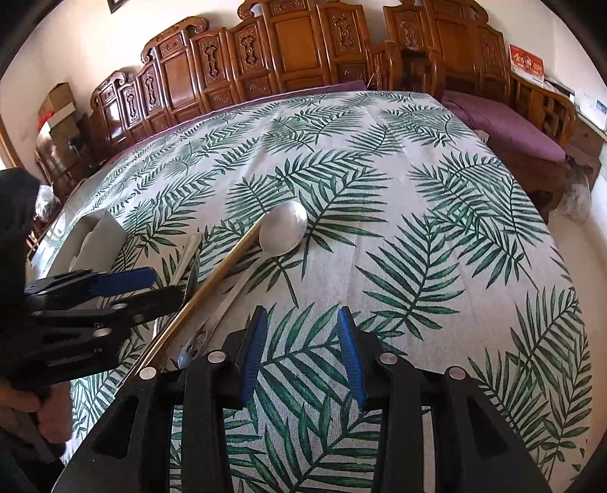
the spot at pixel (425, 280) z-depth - 5.9 in
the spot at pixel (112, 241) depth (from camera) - 9.1 in
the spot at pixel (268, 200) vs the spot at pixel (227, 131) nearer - the spot at pixel (268, 200)
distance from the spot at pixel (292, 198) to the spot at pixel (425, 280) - 5.8 in
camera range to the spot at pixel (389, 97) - 15.4 in
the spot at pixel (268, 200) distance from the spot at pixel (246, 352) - 7.1 in
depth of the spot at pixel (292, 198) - 9.0 in
